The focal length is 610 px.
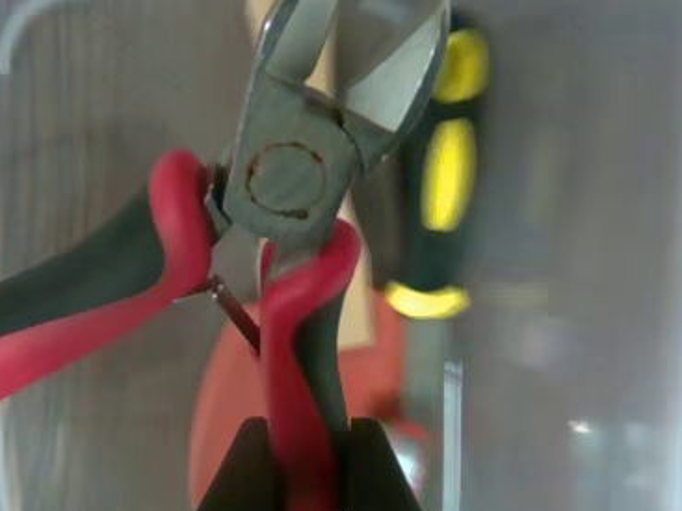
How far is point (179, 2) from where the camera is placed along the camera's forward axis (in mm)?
190

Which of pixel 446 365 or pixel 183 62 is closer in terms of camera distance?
pixel 183 62

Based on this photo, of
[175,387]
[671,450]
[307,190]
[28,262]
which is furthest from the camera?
[671,450]

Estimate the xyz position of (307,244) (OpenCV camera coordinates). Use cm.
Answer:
(-0.5, -0.2, 8.2)

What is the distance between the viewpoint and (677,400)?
285mm

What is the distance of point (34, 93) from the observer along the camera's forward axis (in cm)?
18.0

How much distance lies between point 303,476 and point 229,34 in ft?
0.52

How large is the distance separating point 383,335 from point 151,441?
8.9 centimetres

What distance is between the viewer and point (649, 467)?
0.28m

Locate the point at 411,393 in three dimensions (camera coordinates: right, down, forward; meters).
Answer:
(0.026, 0.051, 0.229)

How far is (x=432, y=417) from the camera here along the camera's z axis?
9.29 inches

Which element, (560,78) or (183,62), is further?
(560,78)

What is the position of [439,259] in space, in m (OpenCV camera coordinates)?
(0.034, 0.001, 0.215)

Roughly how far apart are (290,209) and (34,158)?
13.7 cm

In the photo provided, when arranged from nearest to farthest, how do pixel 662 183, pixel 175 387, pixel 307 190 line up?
pixel 307 190 < pixel 175 387 < pixel 662 183

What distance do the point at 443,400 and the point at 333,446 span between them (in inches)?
6.50

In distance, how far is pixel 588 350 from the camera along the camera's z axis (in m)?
0.26

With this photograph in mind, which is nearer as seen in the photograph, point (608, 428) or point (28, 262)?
point (28, 262)

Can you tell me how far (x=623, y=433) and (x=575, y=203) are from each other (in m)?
0.11

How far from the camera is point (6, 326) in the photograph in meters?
0.08

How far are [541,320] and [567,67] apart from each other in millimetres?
103

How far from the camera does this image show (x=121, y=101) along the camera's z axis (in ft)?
0.62

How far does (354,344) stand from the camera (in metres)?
0.21
